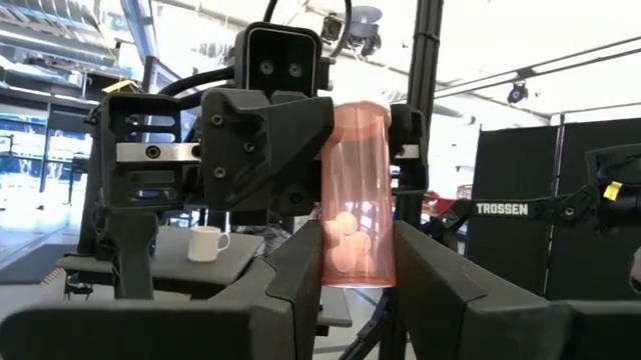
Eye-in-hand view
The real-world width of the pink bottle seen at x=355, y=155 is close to 0.9 inches.
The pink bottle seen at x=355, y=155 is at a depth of 4.1 inches.
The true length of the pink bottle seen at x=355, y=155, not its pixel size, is 2.4 inches.
